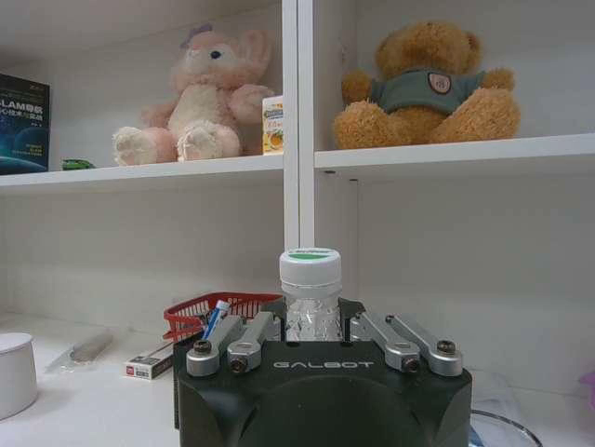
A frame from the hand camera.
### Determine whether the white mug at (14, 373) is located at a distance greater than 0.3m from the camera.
Yes.

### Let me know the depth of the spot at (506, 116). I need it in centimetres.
37.7cm.

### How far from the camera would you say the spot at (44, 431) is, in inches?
18.2in.

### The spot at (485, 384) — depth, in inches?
20.9in.

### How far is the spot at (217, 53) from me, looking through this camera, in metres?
0.610m.

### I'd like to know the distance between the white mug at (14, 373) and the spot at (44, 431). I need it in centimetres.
9.6cm.

